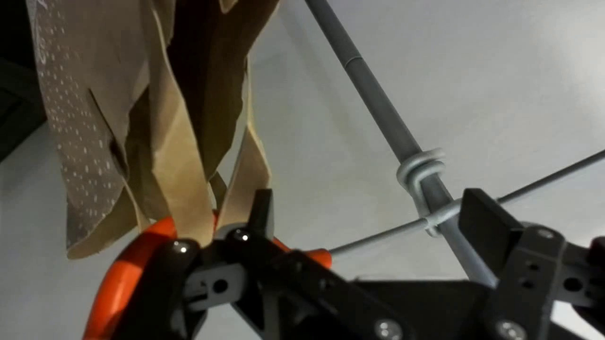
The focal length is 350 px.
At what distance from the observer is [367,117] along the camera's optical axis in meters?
0.59

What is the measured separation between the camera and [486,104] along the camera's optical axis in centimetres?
50.2

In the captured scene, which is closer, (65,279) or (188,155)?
(188,155)

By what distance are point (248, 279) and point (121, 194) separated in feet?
0.48

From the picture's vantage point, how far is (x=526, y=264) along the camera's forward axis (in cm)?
9.4

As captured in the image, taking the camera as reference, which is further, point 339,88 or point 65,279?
point 65,279

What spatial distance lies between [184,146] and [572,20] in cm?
56.9

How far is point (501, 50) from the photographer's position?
0.51 meters

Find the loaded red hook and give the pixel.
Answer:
(125, 274)

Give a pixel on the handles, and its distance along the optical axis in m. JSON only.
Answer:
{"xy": [181, 188], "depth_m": 0.132}

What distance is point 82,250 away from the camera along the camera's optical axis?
0.864 ft

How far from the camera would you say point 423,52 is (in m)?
0.57

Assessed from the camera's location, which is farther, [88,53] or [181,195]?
[88,53]

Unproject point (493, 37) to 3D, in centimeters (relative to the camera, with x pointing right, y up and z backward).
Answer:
(28.3, 20.0, -51.9)

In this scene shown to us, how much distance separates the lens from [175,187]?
13.0 cm

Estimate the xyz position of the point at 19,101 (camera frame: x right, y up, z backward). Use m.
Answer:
(-0.731, 0.178, -0.889)

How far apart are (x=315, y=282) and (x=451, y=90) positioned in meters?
0.52

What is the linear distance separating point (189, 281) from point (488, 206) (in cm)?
11.5

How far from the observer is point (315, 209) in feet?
1.96
